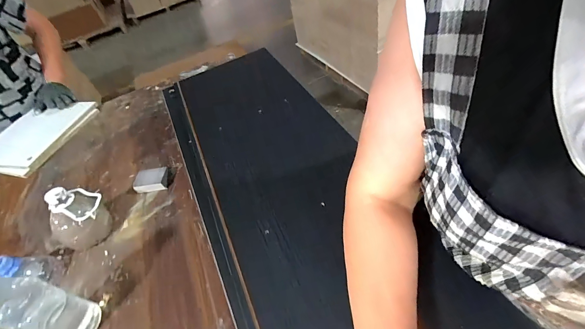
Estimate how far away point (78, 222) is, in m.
0.51
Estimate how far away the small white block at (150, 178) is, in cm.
65.1
